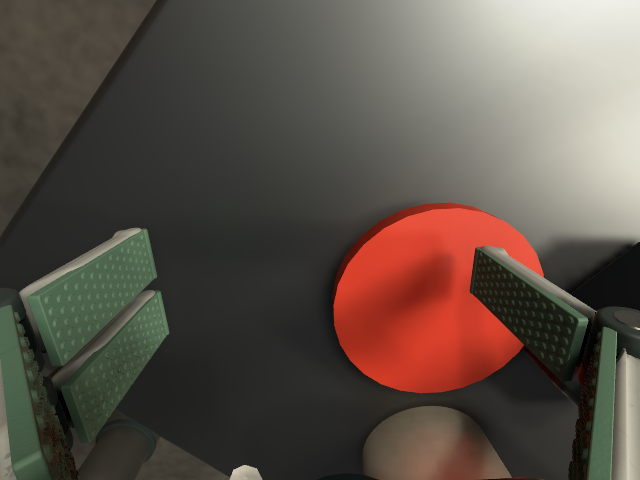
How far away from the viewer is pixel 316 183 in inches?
7.56

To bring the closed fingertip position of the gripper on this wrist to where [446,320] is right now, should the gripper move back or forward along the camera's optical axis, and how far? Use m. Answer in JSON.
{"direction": "forward", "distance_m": 0.033}

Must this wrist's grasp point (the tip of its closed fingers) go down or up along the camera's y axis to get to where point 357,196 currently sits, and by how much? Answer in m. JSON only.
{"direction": "up", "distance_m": 0.045}

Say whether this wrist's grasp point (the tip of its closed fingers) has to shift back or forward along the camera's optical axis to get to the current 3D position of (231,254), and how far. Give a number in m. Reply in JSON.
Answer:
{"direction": "forward", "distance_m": 0.031}

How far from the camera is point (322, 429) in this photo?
0.255m

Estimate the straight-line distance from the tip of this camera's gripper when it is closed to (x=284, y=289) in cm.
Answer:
4.7

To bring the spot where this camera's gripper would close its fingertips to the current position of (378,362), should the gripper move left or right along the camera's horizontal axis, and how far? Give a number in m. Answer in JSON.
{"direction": "right", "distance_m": 0.040}

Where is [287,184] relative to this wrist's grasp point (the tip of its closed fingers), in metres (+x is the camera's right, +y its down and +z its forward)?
(-0.017, -0.051, 0.017)

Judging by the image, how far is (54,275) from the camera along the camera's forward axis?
112mm

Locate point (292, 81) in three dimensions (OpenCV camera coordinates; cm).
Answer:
(-1.4, -8.3, 17.4)

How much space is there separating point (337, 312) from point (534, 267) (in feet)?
0.394

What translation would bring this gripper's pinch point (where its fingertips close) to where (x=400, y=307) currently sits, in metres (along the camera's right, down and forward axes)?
(0.051, 0.022, 0.030)

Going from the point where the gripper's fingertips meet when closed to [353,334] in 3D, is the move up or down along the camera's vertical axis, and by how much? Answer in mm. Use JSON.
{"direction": "down", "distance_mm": 41}

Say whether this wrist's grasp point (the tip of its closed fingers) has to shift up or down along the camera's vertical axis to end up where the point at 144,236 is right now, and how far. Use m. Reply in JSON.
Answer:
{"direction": "up", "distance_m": 0.021}

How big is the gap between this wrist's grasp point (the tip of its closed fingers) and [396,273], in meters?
0.052

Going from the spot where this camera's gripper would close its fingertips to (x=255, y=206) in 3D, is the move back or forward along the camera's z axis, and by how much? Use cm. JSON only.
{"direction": "forward", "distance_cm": 2.1}

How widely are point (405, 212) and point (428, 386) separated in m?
0.122

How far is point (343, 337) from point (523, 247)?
119 millimetres

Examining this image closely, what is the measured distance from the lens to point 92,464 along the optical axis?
826 mm

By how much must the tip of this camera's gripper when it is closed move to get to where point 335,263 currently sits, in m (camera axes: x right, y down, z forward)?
(0.011, -0.004, 0.034)
